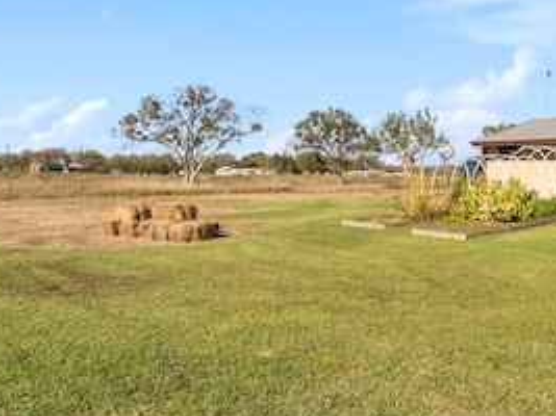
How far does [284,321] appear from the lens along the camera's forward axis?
6.99m

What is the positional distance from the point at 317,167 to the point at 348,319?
2321 inches

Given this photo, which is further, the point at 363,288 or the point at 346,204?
the point at 346,204

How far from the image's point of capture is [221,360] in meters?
5.70

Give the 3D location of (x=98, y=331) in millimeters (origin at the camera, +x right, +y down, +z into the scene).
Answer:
(-1714, 1202, 6878)

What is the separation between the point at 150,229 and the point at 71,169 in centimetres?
5876

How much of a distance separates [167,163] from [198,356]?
73825 millimetres

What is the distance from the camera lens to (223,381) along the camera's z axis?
518 cm

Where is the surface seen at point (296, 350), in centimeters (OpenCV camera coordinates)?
(20, 124, 589)

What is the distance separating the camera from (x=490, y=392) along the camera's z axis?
4702 millimetres

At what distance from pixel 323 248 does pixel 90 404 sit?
8.01m

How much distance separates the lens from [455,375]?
16.7 feet

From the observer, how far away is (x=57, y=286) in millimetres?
9542

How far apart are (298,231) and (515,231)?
4.99 meters

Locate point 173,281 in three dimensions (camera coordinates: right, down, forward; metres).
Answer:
(-1.40, 1.02, 9.57)

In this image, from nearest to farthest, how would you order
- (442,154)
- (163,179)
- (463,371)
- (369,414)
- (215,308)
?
(369,414)
(463,371)
(215,308)
(442,154)
(163,179)

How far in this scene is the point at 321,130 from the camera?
53.5 meters

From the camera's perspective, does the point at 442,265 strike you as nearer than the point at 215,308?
No

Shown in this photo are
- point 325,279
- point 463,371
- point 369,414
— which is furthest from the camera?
point 325,279

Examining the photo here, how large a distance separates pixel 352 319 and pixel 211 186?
34.2 m

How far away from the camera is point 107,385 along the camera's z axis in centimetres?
526

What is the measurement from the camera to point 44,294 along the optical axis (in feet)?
29.4

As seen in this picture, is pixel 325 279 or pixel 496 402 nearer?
pixel 496 402
